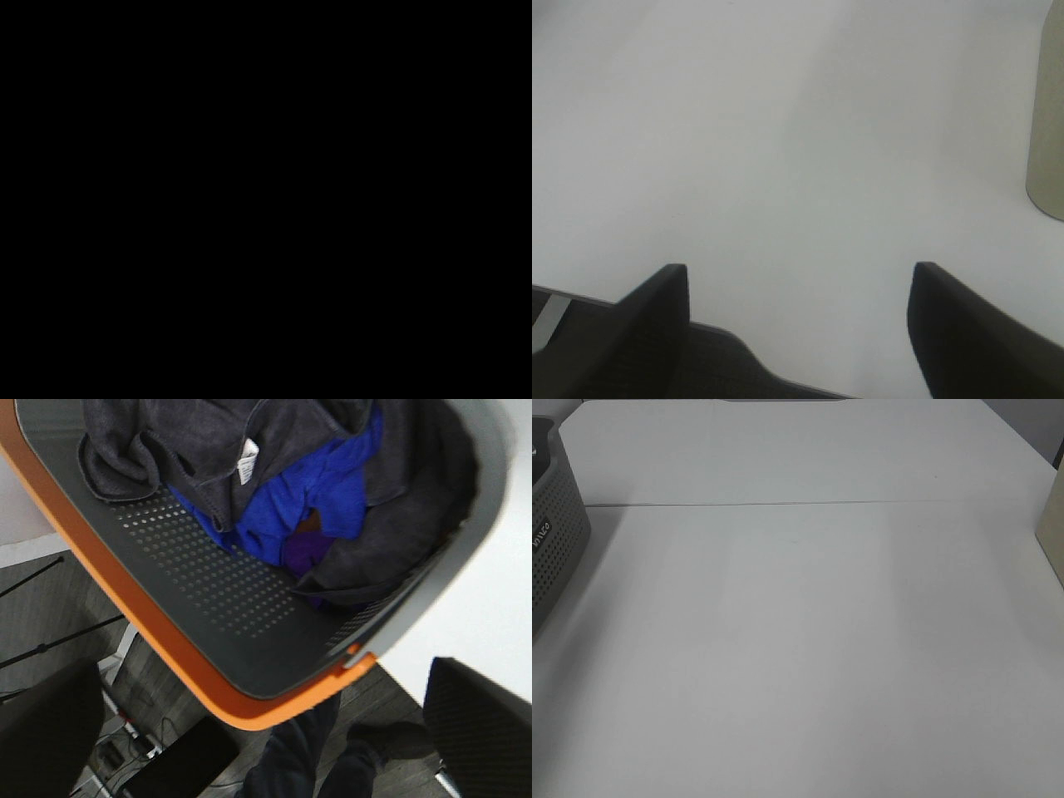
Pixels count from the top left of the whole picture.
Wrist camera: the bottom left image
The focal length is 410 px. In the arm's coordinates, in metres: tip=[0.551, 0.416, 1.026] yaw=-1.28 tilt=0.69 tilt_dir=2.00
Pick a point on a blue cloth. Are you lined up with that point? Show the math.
Blue cloth: pixel (332, 483)
Going straight down, the gripper lands at: (468, 520)
Error right in the image ~ -0.107 m
Error up in the image ~ 0.008 m
Image right, in the arm's axes = (cos(yaw), sin(yaw)) = (cos(-1.28), sin(-1.28)) = (0.287, -0.958)
Image up, in the arm's axes = (-sin(yaw), cos(yaw)) = (0.958, 0.287)
Move = error right * image right + error up * image up = -0.107 * (0.287, -0.958) + 0.008 * (0.958, 0.287) = (-0.023, 0.105) m
Target = tip + move = (0.551, 0.416) + (-0.023, 0.105) = (0.528, 0.521) m
Length of the move = sqrt((-0.023)**2 + 0.105**2) = 0.107 m
Lined up (within 0.02 m)? 0.107 >= 0.02, so no
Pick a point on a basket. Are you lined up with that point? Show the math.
Basket: pixel (208, 581)
Going straight down, the gripper lands at: (468, 520)
Error right in the image ~ -0.194 m
Error up in the image ~ -0.086 m
Image right, in the arm's axes = (cos(yaw), sin(yaw)) = (cos(-1.28), sin(-1.28)) = (0.287, -0.958)
Image up, in the arm's axes = (-sin(yaw), cos(yaw)) = (0.958, 0.287)
Move = error right * image right + error up * image up = -0.194 * (0.287, -0.958) + (-0.086) * (0.958, 0.287) = (-0.138, 0.161) m
Target = tip + move = (0.551, 0.416) + (-0.138, 0.161) = (0.413, 0.577) m
Length of the move = sqrt((-0.138)**2 + 0.161**2) = 0.212 m
Lined up (within 0.02 m)? 0.212 >= 0.02, so no
